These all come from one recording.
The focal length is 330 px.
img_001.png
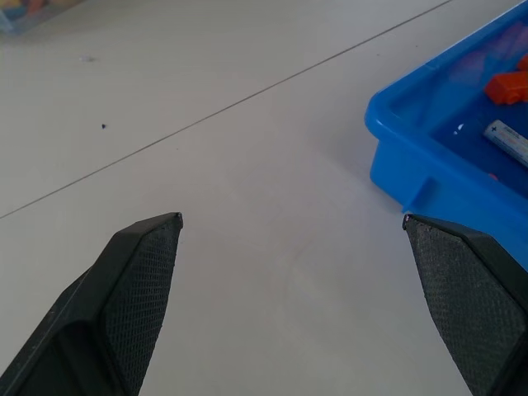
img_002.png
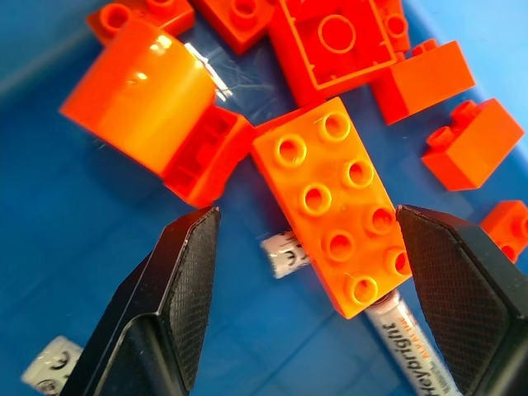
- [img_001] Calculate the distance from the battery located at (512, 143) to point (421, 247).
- about 18.0 cm
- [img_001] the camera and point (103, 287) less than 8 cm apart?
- yes
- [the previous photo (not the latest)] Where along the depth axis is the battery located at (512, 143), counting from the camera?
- about 21.4 cm
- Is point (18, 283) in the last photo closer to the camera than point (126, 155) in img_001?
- yes
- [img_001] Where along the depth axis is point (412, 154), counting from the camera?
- about 15.2 cm
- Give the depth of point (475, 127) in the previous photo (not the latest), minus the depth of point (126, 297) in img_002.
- 17.4 cm
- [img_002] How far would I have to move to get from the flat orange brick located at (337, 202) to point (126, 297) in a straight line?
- about 7.0 cm
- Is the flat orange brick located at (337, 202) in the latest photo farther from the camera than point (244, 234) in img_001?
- no
